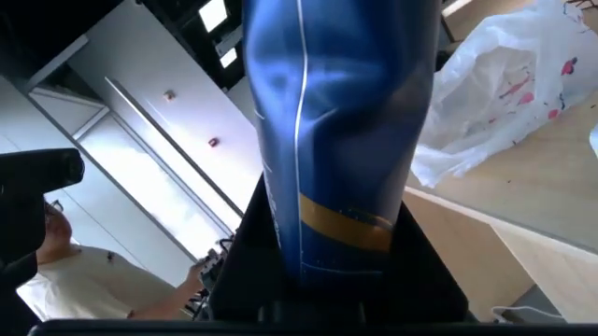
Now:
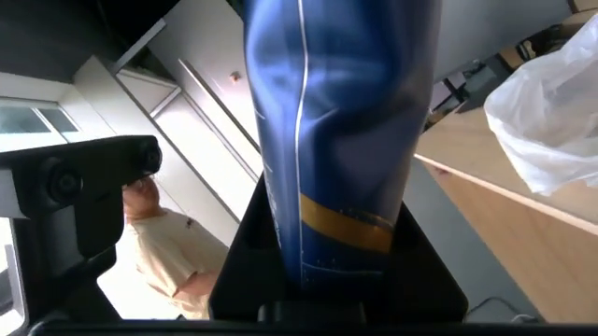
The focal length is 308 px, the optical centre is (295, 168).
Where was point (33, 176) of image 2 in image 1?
moved
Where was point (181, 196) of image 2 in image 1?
[113, 223]
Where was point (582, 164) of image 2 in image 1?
[452, 160]
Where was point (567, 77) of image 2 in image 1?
[447, 93]
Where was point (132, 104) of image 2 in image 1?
[49, 125]
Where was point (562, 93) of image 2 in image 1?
[445, 106]
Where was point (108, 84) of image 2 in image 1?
[19, 103]
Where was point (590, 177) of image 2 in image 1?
[455, 169]
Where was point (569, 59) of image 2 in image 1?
[444, 79]
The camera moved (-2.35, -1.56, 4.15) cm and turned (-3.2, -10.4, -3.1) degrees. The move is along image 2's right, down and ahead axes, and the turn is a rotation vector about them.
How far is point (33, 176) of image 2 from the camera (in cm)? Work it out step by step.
Same point in image 1: it moved, so can't triangulate
Depth ~ 12.8 cm
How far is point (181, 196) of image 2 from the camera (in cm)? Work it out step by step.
Same point in image 1: (113, 223)
Lens distortion: small
With the camera's turn undone = (113, 223) rotated by (3.2, 10.4, 3.1) degrees = (181, 194)
Shift in y = 194 - 196 = -2 px, too small to triangulate
Depth ~ 222.4 cm
